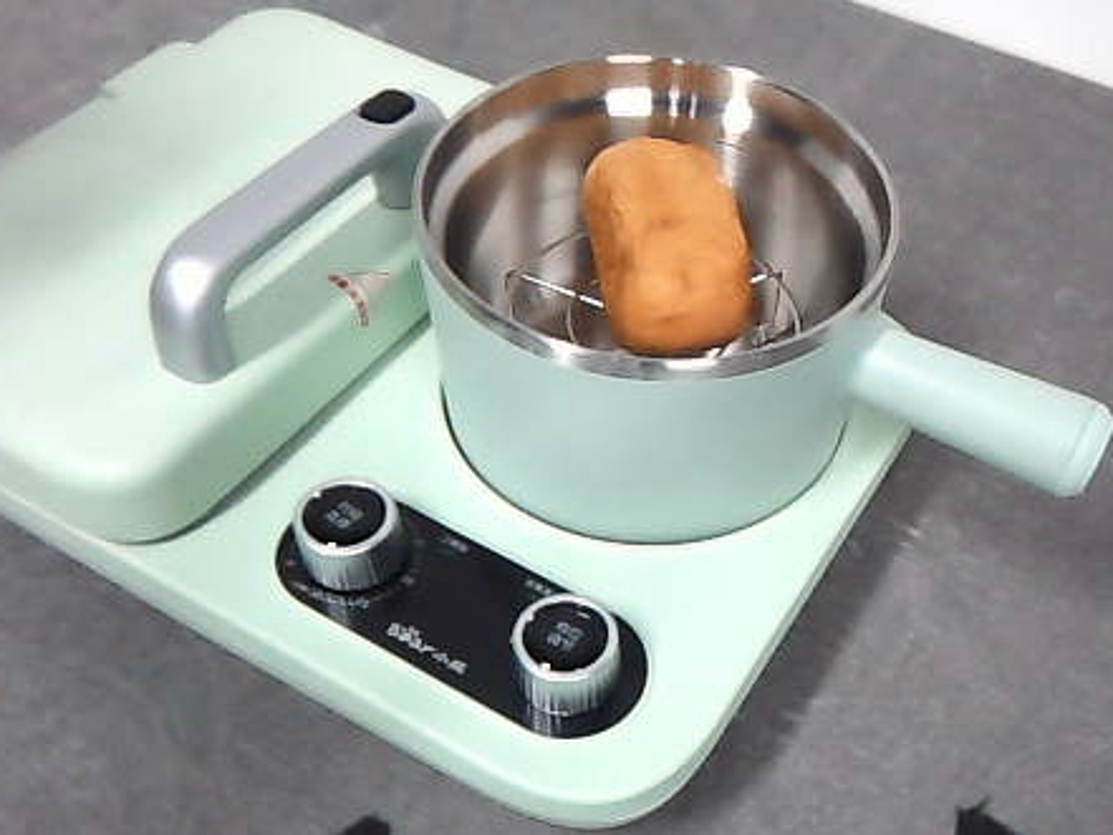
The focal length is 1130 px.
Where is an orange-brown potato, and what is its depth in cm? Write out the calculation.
Position in the image: (667, 243)
Edge pixels: (593, 258), (742, 232)
Size in the image = √((742 − 593)² + (258 − 232)²) = 151 px
True size ≈ 5.0 cm
Distance from the camera = focal length × true size ÷ size in the image = 1130 × 5.0 ÷ 151 = 37.4 cm
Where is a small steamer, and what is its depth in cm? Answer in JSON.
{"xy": [639, 404], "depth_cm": 33.6}
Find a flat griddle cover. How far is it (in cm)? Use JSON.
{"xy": [74, 329], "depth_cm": 38.7}
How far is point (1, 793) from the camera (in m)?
0.382
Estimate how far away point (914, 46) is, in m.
0.688
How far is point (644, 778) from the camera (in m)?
0.342
